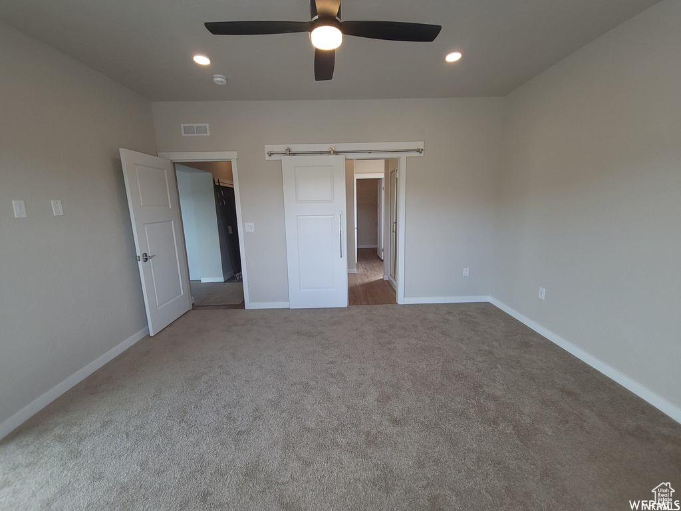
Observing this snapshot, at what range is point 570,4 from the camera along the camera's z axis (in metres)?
1.67

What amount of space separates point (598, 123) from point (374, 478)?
2.98 metres

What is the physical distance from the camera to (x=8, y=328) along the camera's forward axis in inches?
66.0

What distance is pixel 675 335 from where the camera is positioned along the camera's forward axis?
1658 mm

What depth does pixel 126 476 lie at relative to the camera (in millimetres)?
1339

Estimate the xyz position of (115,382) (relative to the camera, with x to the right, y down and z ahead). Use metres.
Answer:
(-1.82, 1.02, 2.10)

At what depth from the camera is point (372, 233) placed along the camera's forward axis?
8828mm

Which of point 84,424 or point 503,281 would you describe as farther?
point 503,281

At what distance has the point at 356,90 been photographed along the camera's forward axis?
114 inches

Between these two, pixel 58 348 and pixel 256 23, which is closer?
pixel 256 23

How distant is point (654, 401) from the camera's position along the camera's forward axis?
1.74 metres

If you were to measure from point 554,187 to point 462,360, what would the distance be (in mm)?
1891

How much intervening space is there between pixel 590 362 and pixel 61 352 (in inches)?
167

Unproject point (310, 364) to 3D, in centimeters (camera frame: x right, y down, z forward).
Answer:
(-26, 96, 227)

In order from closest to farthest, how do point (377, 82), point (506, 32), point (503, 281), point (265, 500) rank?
point (265, 500) → point (506, 32) → point (377, 82) → point (503, 281)

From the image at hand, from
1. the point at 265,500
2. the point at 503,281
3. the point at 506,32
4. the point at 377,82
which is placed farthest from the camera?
the point at 503,281

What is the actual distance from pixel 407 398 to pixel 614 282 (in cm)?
184

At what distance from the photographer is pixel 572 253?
2.35m

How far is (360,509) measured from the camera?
46.2 inches

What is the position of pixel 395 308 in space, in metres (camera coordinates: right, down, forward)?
(0.73, 0.70, 3.46)

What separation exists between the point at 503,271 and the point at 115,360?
4.31 meters

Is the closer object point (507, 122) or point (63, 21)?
point (63, 21)

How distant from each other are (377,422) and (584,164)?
8.71 feet
